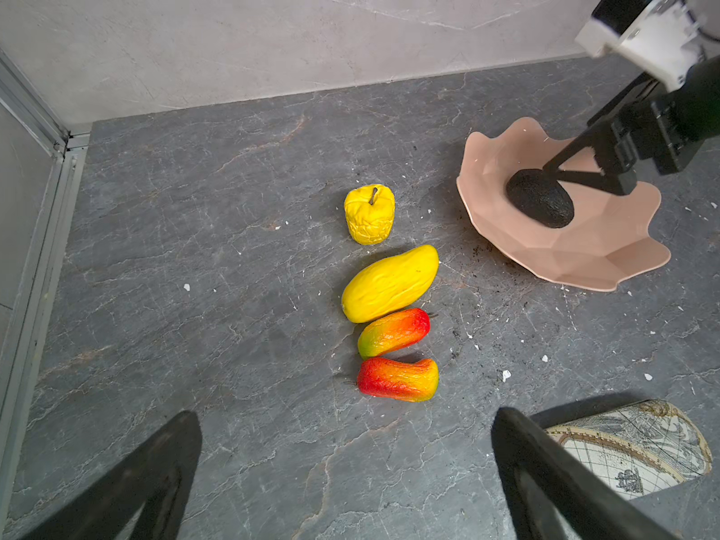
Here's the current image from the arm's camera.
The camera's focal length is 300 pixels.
Query: How far away does the point at (237, 127) sit from the point where this was shot (m)? Format: JSON
Result: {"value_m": 0.491}
Query: What's the depth to the point at (429, 78) (m)? Format: JSON
Result: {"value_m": 0.588}
Query: Of the two, the point at (78, 459) and the point at (212, 215), which is closest to the camera? Format: JSON
Result: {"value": "point at (78, 459)"}
Query: Does the black oval fruit at (540, 199) lie farther from the camera than the point at (285, 78)? Format: JSON
Result: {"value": false}
Query: How far is the point at (650, 514) from me, looking through this camera (m)? Format: JSON
Result: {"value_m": 0.297}
Query: what is distance between the black oval fruit at (540, 199) and the point at (78, 459)
In m, please. Format: JSON
Result: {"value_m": 0.575}
